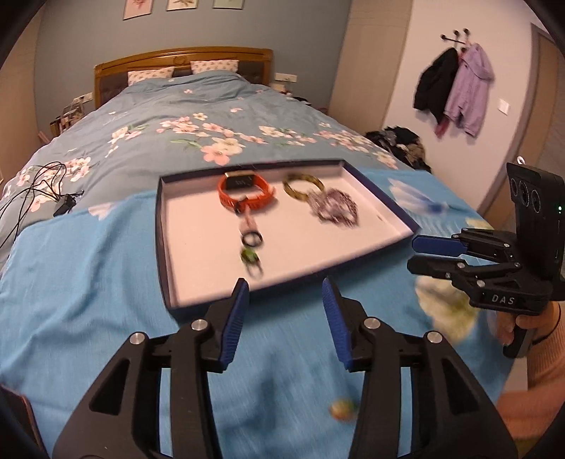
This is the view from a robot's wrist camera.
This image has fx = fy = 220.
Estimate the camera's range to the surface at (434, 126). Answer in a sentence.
That's 1.28 meters.
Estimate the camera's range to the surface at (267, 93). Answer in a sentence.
That's 1.46 meters.
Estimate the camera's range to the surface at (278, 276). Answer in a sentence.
That's 0.20 meters.
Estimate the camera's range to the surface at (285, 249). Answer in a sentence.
That's 0.23 meters.
